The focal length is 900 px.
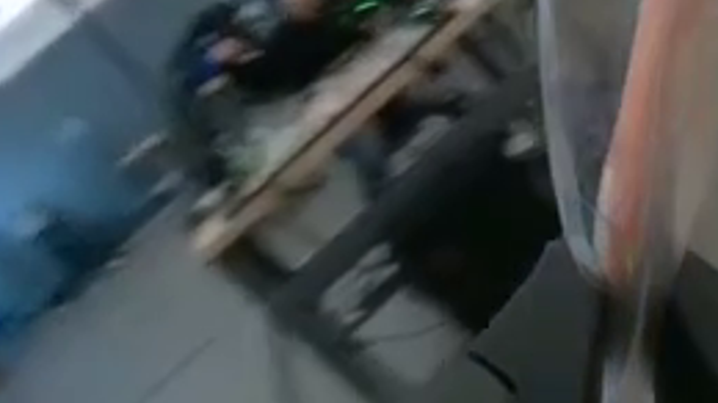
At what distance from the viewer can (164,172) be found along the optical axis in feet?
14.686

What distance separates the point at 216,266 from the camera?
122.35 inches

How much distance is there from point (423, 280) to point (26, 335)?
2.457 m

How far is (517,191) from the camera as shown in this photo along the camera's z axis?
2838 millimetres

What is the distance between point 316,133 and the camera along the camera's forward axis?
9.633 ft

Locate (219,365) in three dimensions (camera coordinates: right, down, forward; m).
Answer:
(-0.640, 0.783, 4.615)

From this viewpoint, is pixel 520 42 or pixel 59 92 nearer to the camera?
pixel 520 42

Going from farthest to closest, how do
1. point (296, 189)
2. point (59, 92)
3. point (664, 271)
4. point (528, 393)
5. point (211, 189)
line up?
point (59, 92) > point (211, 189) > point (296, 189) > point (664, 271) > point (528, 393)

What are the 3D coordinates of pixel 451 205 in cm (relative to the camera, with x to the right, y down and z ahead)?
(29.5, 1.2, 280.7)

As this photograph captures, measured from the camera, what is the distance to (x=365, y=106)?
114.87 inches

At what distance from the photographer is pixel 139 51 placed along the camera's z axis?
4305 mm

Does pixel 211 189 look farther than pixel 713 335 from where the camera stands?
Yes

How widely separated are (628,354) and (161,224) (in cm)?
453.6

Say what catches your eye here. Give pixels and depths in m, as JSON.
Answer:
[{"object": "wrapper", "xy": [614, 285], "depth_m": 0.094}]

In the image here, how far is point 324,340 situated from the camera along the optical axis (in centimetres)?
324.2

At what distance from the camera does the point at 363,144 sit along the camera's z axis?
3.219m

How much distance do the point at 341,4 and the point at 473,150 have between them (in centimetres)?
99.3

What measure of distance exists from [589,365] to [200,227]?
10.053 feet
